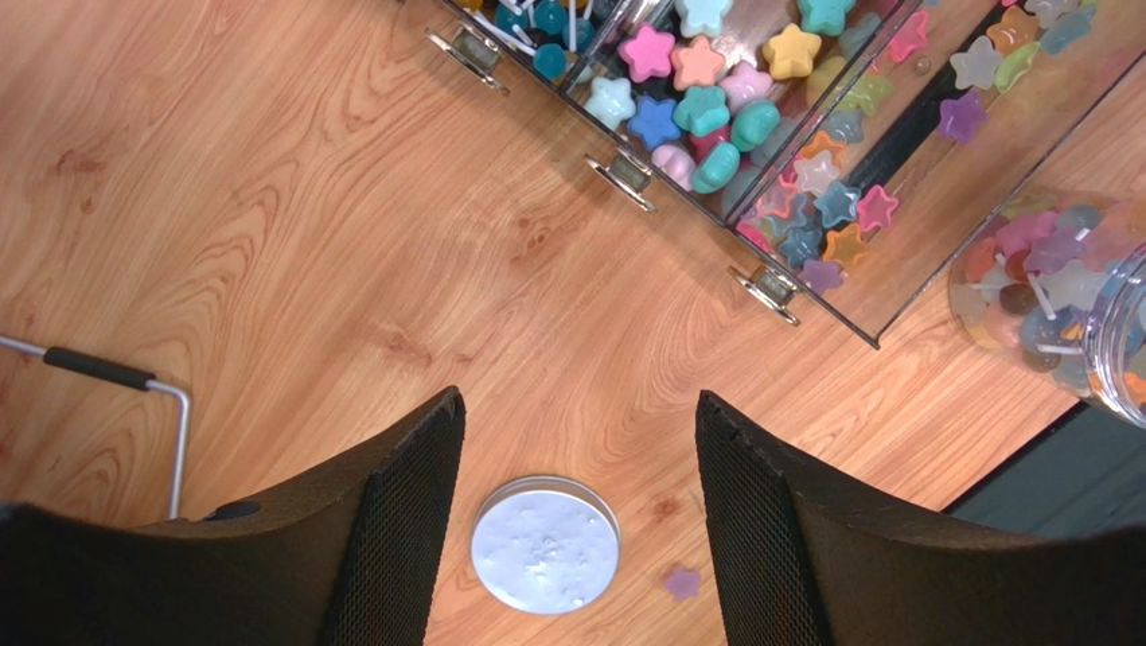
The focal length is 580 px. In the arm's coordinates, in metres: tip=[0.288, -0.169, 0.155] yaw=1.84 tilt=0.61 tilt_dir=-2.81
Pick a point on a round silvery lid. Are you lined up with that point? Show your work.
Round silvery lid: at (546, 532)
Spot straight below the gripper: (593, 286)
Offset right in the picture ~ -0.024 m
Offset up in the picture ~ -0.139 m
Picture right, in the arm's axes = (cos(yaw), sin(yaw)) = (cos(1.84), sin(1.84)) = (-0.266, 0.964)
Picture up, in the arm's axes = (-sin(yaw), cos(yaw)) = (-0.964, -0.266)
Move = offset right * picture right + offset up * picture up = -0.024 * (-0.266, 0.964) + (-0.139) * (-0.964, -0.266) = (0.140, 0.014) m
Target = tip + move = (0.288, -0.169) + (0.140, 0.014) = (0.428, -0.155) m
Length of the move = sqrt(0.140**2 + 0.014**2) = 0.141 m
Lined up (within 0.02 m)? 0.141 >= 0.02, so no
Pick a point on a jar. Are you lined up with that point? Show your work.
Jar: at (1048, 272)
Spot straight below the gripper: (593, 286)
Offset right in the picture ~ 0.189 m
Offset up in the picture ~ 0.019 m
Picture right, in the arm's axes = (cos(yaw), sin(yaw)) = (cos(1.84), sin(1.84)) = (-0.266, 0.964)
Picture up, in the arm's axes = (-sin(yaw), cos(yaw)) = (-0.964, -0.266)
Move = offset right * picture right + offset up * picture up = 0.189 * (-0.266, 0.964) + 0.019 * (-0.964, -0.266) = (-0.069, 0.177) m
Target = tip + move = (0.288, -0.169) + (-0.069, 0.177) = (0.219, 0.008) m
Length of the move = sqrt((-0.069)**2 + 0.177**2) = 0.190 m
Lined up (within 0.02 m)? 0.190 >= 0.02, so no
